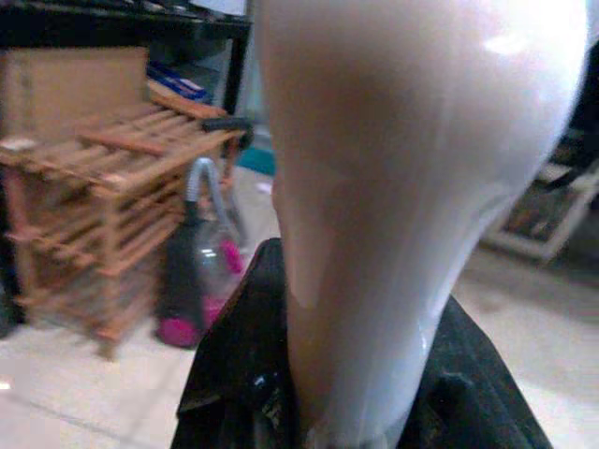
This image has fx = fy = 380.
What's the z-distance of the point at (88, 333) from the camera? (Unit: inches) No need to be exact.
Answer: 34
For this image, determine the depth of the point at (26, 351). (Unit: inches) No need to be exact.
Answer: 32
which one closer to camera, the point at (464, 256) or the point at (104, 230)?
Answer: point at (464, 256)
Calculate the distance from the point at (104, 230) to the point at (464, 256). (Unit: inches) No need to be exact.
Answer: 28
How far away does the point at (186, 118) sit from the point where this was shot? (Unit: inches) No need to be exact.
Answer: 39
Depth comparison between the point at (374, 263) and the point at (117, 266): which is farther?
Answer: point at (117, 266)
Estimate the real-world distance between the point at (374, 263) and the point at (186, 118). (Unit: inches) No need to be exact.
Answer: 41
